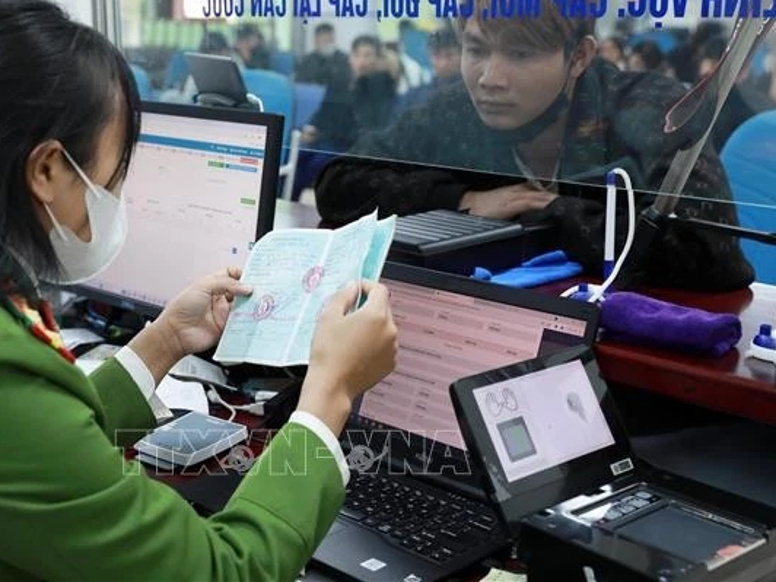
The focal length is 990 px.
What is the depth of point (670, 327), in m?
1.065
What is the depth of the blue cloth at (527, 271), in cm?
133.1
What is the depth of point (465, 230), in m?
1.369
